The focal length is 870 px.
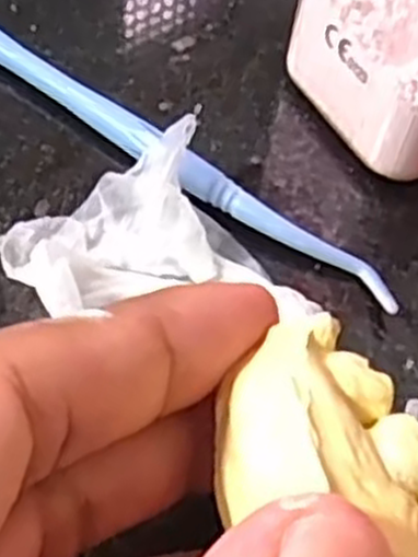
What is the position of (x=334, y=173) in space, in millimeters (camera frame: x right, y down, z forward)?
(25, -21, 173)

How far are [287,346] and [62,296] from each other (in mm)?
38

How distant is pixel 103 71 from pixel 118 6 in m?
0.021

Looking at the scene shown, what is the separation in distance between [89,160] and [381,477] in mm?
91

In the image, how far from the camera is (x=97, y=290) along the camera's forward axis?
0.490 ft

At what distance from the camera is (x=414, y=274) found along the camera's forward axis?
0.531ft

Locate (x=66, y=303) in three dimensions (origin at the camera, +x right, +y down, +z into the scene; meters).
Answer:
(-0.022, 0.004, 0.132)

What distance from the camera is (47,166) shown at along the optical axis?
0.167 m

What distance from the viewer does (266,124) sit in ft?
0.589

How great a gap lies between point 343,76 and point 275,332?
7.0 cm

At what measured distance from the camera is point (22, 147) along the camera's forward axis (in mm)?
169

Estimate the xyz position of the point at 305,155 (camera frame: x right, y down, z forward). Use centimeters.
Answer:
(1.9, -2.5, 17.5)

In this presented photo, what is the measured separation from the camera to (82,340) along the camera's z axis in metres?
0.095

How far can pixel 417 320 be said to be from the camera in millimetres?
157

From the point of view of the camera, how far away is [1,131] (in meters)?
0.171

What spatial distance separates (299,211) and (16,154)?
2.21 inches

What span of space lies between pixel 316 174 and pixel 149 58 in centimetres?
4.6

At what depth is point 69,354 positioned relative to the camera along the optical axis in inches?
3.68
